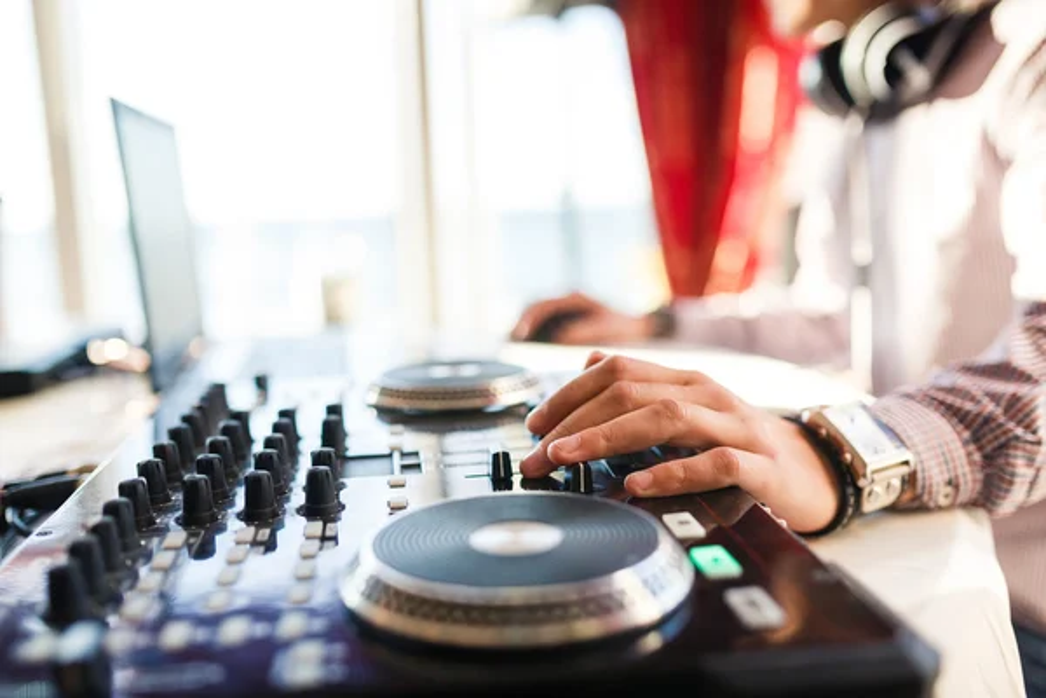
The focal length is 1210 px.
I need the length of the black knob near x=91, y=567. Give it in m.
0.03 meters.
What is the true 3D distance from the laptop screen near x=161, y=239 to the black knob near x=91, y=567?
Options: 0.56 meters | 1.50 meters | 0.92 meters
0.56 meters
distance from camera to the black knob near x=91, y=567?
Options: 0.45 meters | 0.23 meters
0.45 meters
